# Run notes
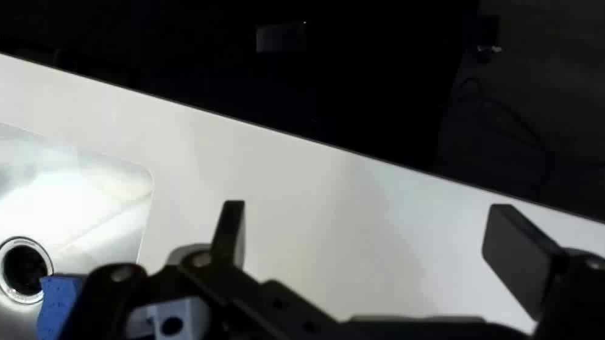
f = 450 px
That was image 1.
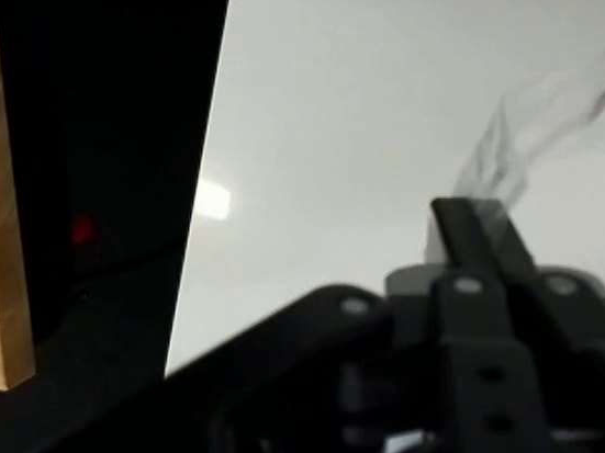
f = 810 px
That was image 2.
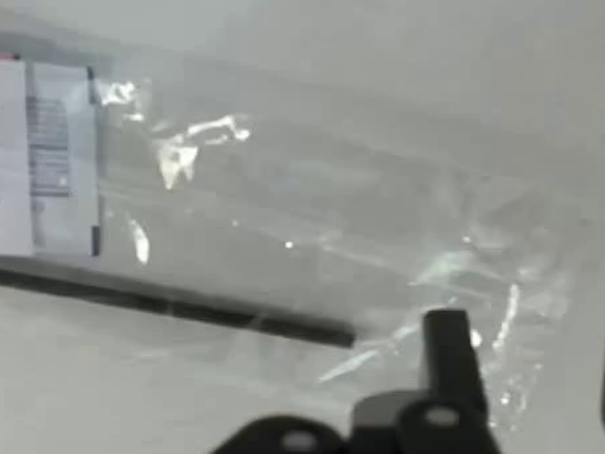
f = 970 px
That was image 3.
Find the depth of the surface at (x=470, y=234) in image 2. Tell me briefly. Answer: Looks like 148 mm.
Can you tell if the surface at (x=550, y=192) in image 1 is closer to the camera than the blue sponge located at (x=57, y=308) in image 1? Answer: no
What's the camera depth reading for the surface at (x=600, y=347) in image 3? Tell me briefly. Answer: 230 mm or so.
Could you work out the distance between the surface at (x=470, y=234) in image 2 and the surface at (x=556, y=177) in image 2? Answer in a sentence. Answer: The distance is about 206 mm.
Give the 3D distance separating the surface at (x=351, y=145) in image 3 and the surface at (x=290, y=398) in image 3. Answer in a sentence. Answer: My estimate is 66 mm.
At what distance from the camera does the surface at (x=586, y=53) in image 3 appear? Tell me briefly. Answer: Around 211 mm.
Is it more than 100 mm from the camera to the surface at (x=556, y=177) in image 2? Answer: yes
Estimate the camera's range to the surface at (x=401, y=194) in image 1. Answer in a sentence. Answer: I'd estimate 466 mm.
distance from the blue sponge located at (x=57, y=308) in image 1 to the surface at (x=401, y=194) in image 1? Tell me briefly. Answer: About 596 mm.
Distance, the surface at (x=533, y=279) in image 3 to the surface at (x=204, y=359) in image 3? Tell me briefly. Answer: ~82 mm
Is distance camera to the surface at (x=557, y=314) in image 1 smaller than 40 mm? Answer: no
